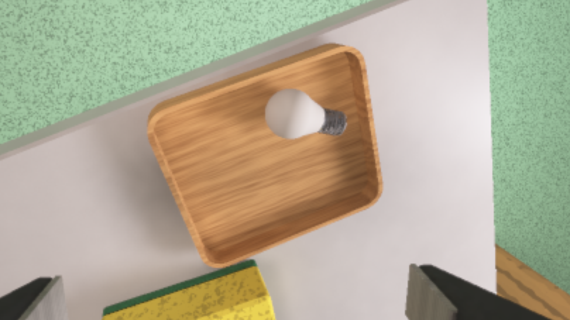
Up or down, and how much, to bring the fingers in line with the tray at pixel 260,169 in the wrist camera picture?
up 0.006 meters
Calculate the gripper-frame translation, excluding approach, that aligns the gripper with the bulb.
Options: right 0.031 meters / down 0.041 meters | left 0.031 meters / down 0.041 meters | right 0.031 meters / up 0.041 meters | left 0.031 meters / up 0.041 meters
right 0.031 meters / up 0.041 meters
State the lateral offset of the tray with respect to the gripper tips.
right 0.014 meters
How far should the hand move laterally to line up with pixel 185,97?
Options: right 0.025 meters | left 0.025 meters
left 0.025 meters
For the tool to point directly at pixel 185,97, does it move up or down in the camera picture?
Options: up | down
up
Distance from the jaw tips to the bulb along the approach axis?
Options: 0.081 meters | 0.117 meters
0.081 meters
